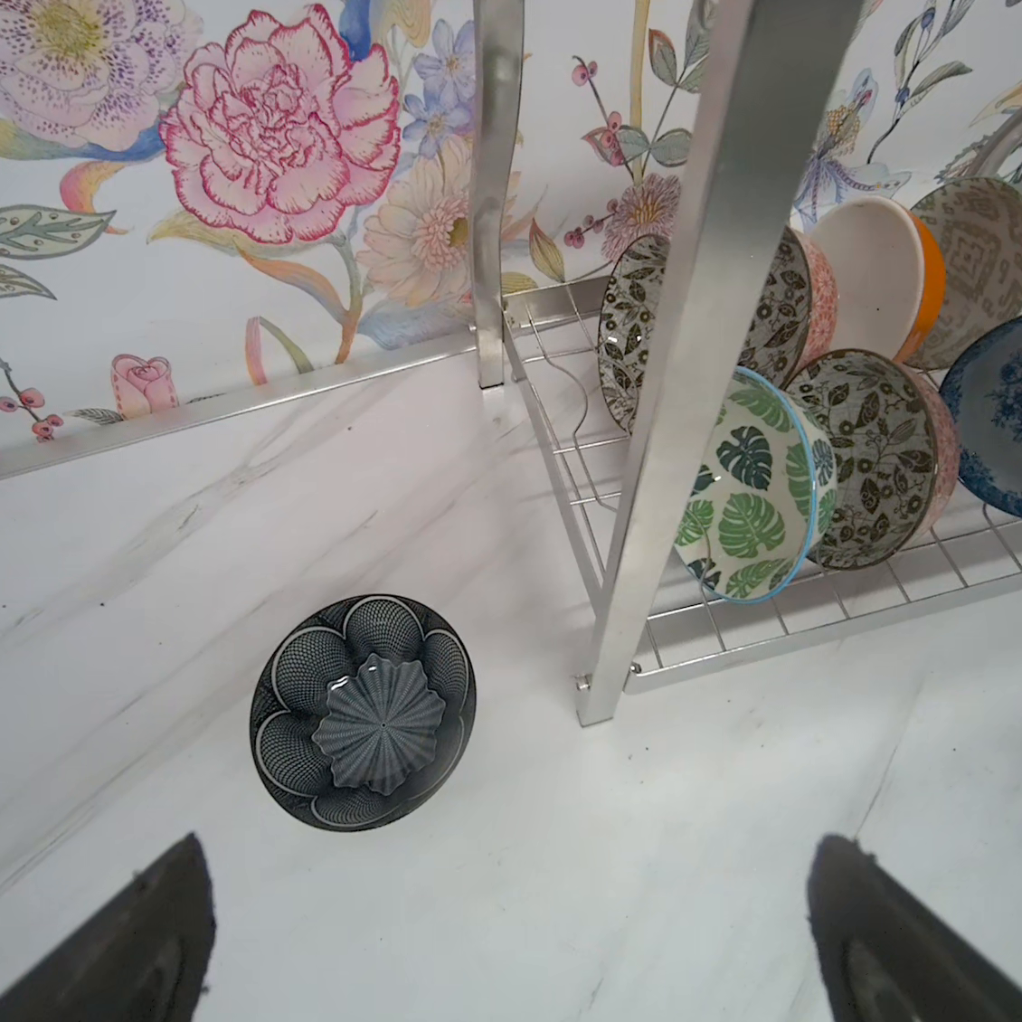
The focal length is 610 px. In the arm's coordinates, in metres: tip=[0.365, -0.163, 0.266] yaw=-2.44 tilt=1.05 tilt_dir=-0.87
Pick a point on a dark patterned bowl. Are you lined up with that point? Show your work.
Dark patterned bowl: pixel (361, 710)
Where the gripper would land if lowered vertically: (520, 930)
Error right in the image ≈ -0.089 m
Error up in the image ≈ 0.100 m
Image right, in the arm's axes = (cos(yaw), sin(yaw)) = (cos(-2.44), sin(-2.44)) = (-0.764, -0.645)
Image up, in the arm's axes = (-sin(yaw), cos(yaw)) = (0.645, -0.764)
Move = error right × image right + error up × image up = -0.089 × (-0.764, -0.645) + 0.100 × (0.645, -0.764) = (0.132, -0.019) m
New position = tip + move = (0.365, -0.163) + (0.132, -0.019) = (0.497, -0.182) m
Length of the move = √(0.132² + (-0.019)²) = 0.133 m
Lined up (within 0.02 m)? 0.133 ≥ 0.02, so no
